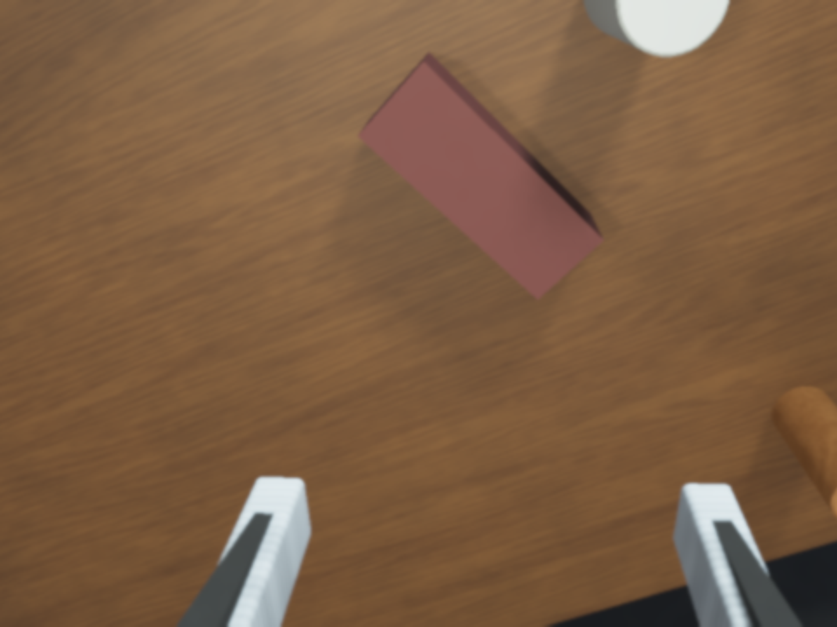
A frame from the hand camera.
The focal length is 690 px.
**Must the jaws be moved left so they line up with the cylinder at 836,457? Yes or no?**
no

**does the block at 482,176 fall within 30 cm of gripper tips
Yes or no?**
yes

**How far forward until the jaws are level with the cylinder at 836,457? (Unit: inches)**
The cylinder at 836,457 is 7.3 in ahead.

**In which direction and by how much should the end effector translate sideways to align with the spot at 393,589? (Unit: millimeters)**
Roughly 65 mm to the left.

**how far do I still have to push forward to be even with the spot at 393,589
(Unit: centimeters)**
Something like 23.6 cm.

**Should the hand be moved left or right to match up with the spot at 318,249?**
Pretty sure it's left.

